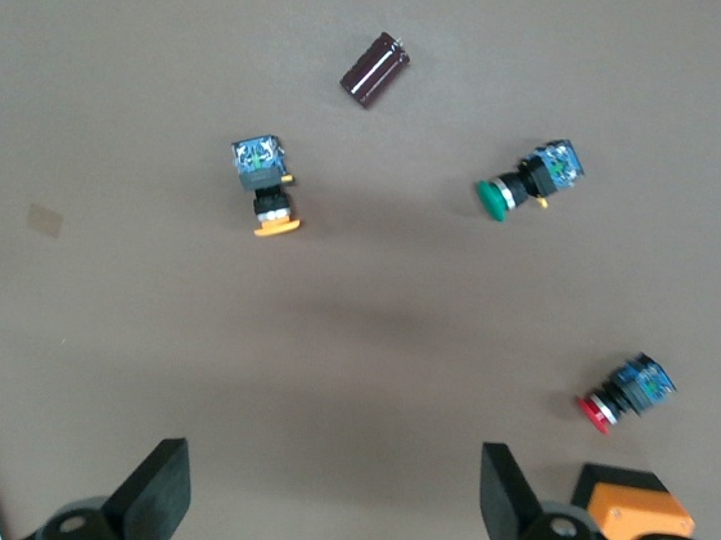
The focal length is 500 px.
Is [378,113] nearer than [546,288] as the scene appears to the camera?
Yes

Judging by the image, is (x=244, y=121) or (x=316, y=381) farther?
(x=316, y=381)

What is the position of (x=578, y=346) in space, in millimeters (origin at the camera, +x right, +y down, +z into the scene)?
(204, 71, 457)

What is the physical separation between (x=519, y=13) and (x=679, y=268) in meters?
0.259

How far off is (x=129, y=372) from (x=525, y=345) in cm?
37.9

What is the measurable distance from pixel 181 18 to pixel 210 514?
0.478m

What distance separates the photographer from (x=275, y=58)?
402 mm

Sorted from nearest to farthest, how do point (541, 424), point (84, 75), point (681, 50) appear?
1. point (681, 50)
2. point (84, 75)
3. point (541, 424)

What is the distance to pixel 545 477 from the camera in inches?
19.54

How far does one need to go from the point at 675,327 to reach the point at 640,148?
16.9 centimetres

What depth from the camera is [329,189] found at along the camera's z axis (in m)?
0.429

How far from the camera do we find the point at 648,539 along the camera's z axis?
0.327ft

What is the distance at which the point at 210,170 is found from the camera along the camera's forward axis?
42.9 centimetres

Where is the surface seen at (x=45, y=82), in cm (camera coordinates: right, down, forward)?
(-26.1, -15.5, 41.5)

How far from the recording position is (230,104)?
41.3cm

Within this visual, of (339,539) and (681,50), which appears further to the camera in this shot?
(339,539)

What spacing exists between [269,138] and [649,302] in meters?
0.364

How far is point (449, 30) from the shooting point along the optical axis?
390mm

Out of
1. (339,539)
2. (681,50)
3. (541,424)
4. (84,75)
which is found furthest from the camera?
(339,539)

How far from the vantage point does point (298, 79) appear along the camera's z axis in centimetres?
40.6

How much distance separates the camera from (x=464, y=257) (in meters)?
0.439

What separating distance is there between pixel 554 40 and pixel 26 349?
550mm

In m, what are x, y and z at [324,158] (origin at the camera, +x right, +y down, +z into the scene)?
(-0.030, -0.094, 0.422)
